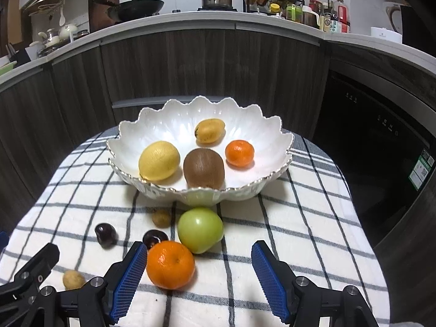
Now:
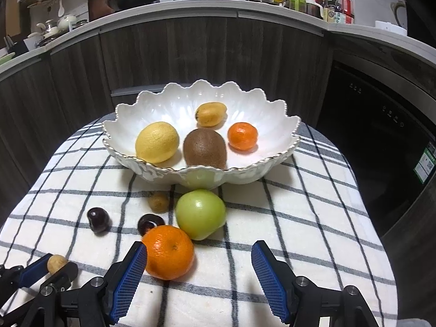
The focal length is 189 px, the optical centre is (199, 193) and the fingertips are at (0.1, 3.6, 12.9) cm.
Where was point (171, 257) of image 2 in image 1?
[174, 269]
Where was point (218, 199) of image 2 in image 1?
[216, 216]
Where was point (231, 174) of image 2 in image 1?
[228, 193]
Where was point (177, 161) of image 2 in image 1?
[178, 178]
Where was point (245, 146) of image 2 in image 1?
[242, 163]
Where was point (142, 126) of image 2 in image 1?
[145, 143]
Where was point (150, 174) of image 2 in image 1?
[153, 193]
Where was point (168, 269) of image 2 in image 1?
[172, 279]
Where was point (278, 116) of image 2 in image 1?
[273, 133]
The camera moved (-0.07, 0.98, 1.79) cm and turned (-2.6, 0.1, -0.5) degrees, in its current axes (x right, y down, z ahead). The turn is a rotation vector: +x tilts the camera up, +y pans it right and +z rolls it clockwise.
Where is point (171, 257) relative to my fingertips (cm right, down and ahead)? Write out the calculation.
Same point in image 1: (174, 269)
Lens distortion: small
Corrected for the turn = (174, 269) rotated by (2.6, -0.1, 0.5) degrees = (173, 259)
Parallax in x = 173 − 171 = 2 px, too small to triangulate
Estimated depth ≈ 13.9 cm
Right of the camera ≈ -2.1 cm
Down from the camera ≈ 4.9 cm
Offset = (right, down, depth) − fingertips = (-2.1, 4.9, 13.9) − (0.1, 3.6, 12.9) = (-2.2, 1.3, 1.0) cm
Would closing now pinch that exact spot? maybe
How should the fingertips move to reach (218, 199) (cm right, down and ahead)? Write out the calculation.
Same point in image 1: (216, 216)
Lens distortion: small
Corrected for the turn = (216, 216) rotated by (2.6, -0.1, 0.5) degrees = (215, 207)
Parallax in y = 207 − 199 = 8 px, too small to triangulate
Estimated depth ≈ 17.2 cm
Right of the camera = (x − centre x) × depth / focal length = (218 − 199) × 17.2 / 189 = 1.7 cm
Down from the camera = (y − centre y) × depth / focal length = (199 − 193) × 17.2 / 189 = 0.5 cm
Offset = (right, down, depth) − fingertips = (1.7, 0.5, 17.2) − (0.1, 3.6, 12.9) = (1.6, -3.1, 4.3) cm
Would closing now pinch that exact spot? no
